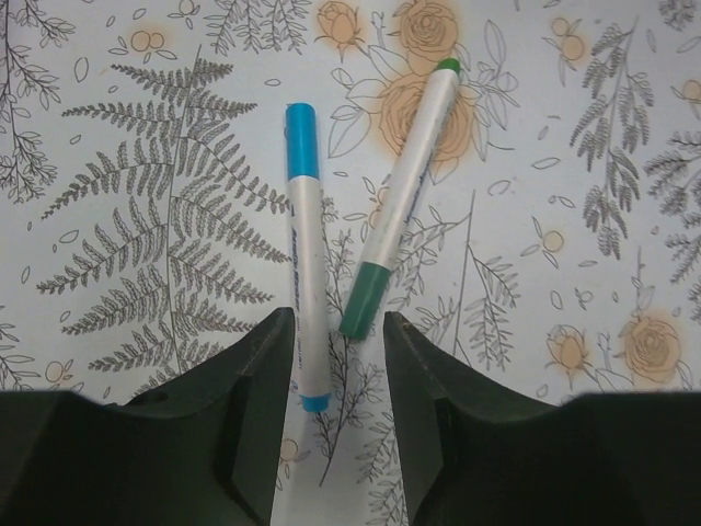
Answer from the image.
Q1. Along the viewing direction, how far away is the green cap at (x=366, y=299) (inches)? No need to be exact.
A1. 7 in.

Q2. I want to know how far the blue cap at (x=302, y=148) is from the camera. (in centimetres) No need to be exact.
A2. 17 cm.

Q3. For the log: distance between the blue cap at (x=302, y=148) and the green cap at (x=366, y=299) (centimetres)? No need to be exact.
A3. 7 cm.

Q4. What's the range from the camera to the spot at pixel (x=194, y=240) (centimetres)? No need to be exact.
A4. 18 cm.

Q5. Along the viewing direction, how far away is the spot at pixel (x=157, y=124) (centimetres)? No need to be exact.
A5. 18 cm.

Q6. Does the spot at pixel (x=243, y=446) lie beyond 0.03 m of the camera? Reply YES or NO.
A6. YES.

